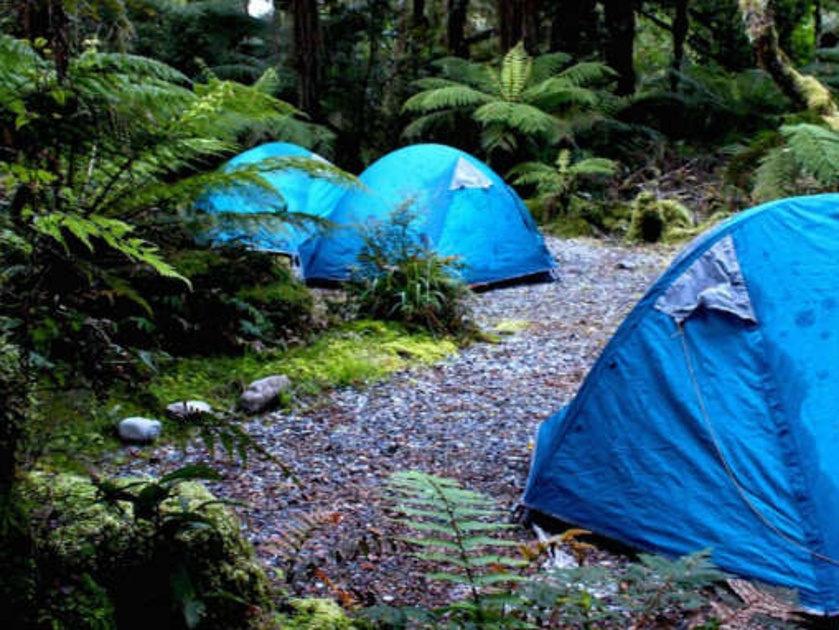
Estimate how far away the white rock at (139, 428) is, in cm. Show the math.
Endpoints: (116, 430), (162, 430)
Physical size: about 22.7 cm
Apparent size = 162 - 116 = 46 px
Focal length: about 840 px
Depth = focal length * physical size / apparent size = 840 * 22.7 / 46 = 414.5 cm
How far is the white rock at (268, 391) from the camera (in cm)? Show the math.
Endpoints: (239, 403), (291, 384)
Physical size: about 31.6 cm
Apparent size = sqrt((291 - 239)^2 + (403 - 384)^2) = 55 px
Depth = focal length * physical size / apparent size = 840 * 31.6 / 55 = 482.6 cm
